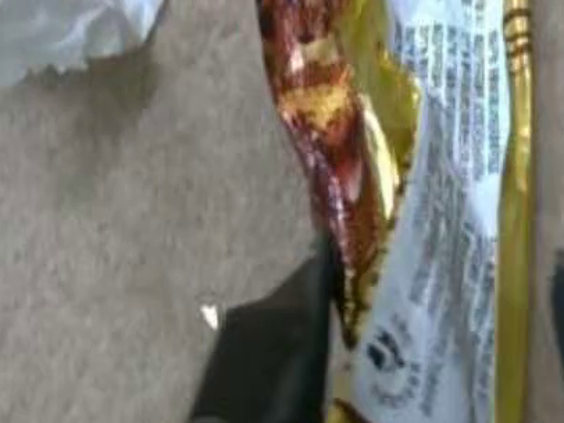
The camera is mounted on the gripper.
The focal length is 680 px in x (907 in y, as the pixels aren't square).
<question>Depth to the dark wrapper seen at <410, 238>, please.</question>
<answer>134 mm</answer>
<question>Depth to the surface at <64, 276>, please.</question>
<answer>167 mm</answer>
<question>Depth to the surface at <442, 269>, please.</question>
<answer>133 mm</answer>
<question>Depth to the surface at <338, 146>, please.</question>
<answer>142 mm</answer>
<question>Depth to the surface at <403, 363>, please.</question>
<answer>124 mm</answer>
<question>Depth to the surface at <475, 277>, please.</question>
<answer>138 mm</answer>
